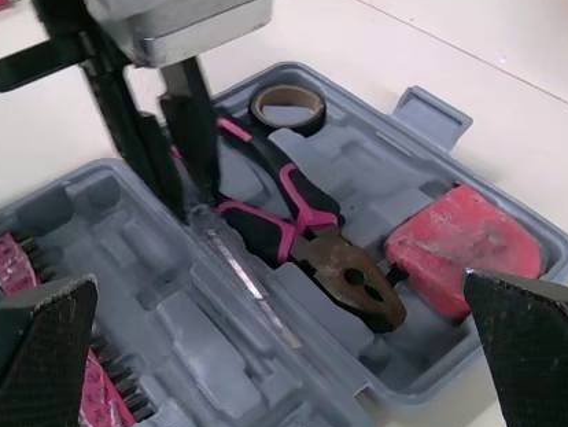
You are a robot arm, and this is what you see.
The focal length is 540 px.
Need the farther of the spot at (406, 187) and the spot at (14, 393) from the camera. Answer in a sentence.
That's the spot at (406, 187).

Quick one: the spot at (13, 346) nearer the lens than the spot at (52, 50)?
yes

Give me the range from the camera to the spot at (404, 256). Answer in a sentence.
Its depth is about 24.1 cm.

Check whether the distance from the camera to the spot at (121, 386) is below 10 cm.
no

